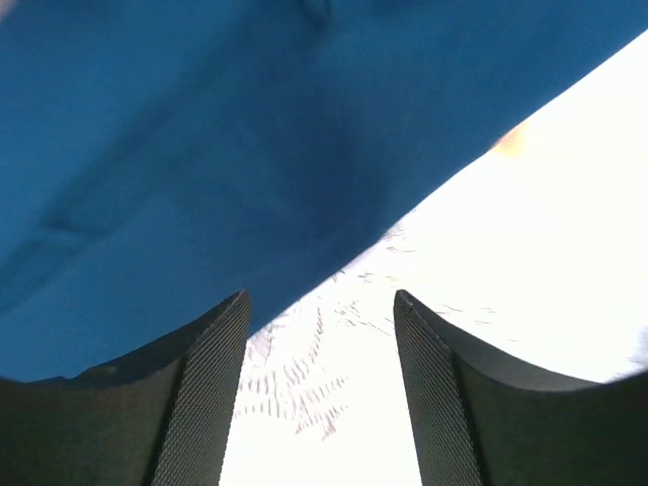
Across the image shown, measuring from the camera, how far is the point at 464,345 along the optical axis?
3.61 inches

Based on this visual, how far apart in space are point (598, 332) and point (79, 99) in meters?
0.362

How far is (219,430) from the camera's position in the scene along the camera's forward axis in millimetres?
110

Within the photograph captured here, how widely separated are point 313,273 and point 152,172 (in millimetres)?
116

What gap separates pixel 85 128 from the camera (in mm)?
235

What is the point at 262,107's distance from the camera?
0.231m

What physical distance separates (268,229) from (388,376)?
0.421 feet

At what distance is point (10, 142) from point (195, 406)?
238 millimetres

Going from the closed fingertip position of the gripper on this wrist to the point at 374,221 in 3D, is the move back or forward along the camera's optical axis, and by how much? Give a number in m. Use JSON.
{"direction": "forward", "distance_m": 0.098}

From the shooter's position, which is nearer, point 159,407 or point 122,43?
point 159,407

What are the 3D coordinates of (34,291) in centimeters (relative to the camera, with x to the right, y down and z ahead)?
(-18.6, 2.8, 25.3)

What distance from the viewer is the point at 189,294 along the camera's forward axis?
0.836ft

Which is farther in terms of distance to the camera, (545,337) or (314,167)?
(545,337)

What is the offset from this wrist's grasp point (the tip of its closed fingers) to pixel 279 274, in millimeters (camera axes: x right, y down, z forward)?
(-27, -2, 106)

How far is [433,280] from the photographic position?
258mm

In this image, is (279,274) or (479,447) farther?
(279,274)

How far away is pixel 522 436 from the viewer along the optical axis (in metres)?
0.055

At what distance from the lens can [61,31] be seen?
0.224m

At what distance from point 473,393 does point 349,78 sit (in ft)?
0.642

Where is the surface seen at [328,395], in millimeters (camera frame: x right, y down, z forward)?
(3, 102, 273)

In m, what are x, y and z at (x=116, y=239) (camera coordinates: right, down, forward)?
(-0.130, -0.005, 0.248)

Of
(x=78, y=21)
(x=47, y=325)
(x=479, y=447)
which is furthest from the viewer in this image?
(x=47, y=325)

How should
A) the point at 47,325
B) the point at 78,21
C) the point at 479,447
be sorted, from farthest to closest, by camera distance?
the point at 47,325 → the point at 78,21 → the point at 479,447

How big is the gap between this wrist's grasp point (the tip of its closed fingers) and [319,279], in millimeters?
107

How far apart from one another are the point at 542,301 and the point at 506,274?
0.031 meters

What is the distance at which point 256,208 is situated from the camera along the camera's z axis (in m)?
0.244

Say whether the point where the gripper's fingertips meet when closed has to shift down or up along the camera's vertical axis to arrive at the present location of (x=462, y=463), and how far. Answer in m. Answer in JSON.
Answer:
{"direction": "down", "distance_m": 0.024}
